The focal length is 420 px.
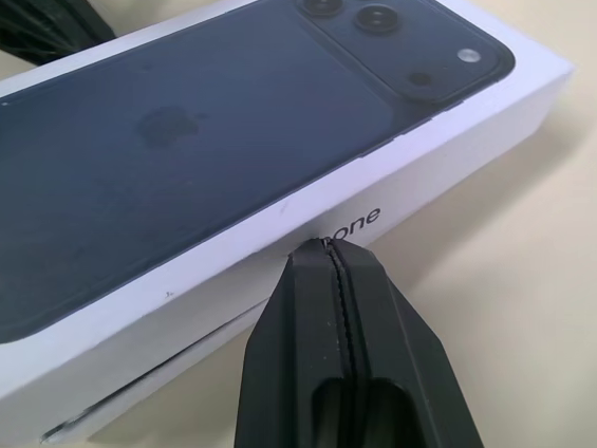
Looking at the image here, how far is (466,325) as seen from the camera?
4.75 inches

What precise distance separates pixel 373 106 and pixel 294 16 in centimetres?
4.6

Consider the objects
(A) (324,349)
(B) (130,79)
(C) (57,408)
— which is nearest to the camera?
(A) (324,349)

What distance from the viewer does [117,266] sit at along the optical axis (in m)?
0.083

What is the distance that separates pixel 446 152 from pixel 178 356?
0.083 meters

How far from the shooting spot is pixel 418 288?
4.93 inches

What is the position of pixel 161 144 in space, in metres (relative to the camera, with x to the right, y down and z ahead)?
(-0.034, -0.020, 0.102)

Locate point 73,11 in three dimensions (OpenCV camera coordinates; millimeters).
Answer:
(-76, -72, 137)

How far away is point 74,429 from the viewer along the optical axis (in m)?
0.098

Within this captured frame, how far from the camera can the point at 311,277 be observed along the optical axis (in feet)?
0.240

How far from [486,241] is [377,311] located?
77mm

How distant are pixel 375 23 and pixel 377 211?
0.062 meters

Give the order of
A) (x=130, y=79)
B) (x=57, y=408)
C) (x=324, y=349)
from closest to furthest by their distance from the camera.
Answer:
(x=324, y=349) < (x=57, y=408) < (x=130, y=79)

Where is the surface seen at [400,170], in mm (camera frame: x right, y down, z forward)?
(24, -12, 98)

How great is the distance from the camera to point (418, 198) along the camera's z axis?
120mm

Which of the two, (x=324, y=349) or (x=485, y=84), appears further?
(x=485, y=84)

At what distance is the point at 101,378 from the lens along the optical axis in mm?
85

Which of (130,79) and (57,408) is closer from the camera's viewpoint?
(57,408)

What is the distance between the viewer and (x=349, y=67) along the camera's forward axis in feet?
0.384

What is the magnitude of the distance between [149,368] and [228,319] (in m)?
0.021

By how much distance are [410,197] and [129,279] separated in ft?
0.242

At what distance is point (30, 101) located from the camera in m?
0.110

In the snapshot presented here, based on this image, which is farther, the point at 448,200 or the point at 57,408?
the point at 448,200
